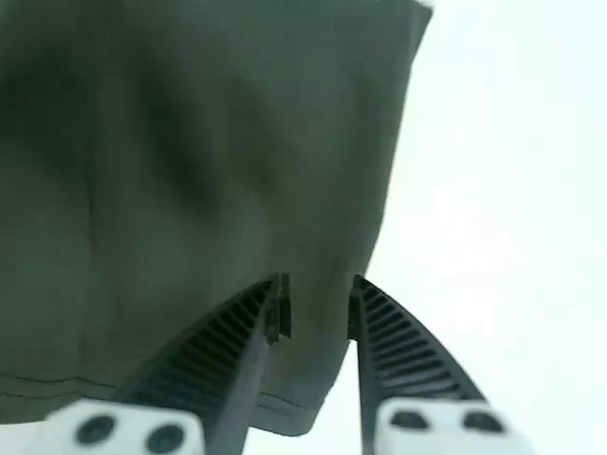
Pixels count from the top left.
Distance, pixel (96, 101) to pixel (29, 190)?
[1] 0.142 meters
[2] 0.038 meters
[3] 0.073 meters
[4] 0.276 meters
[2]
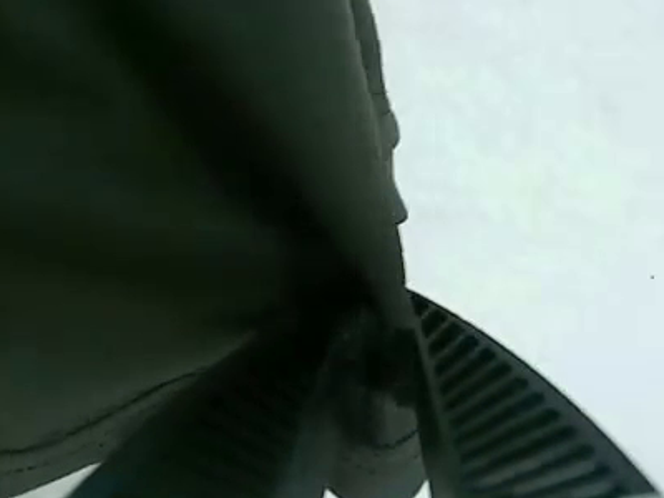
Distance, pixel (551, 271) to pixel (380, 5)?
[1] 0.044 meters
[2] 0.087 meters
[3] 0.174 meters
[2]
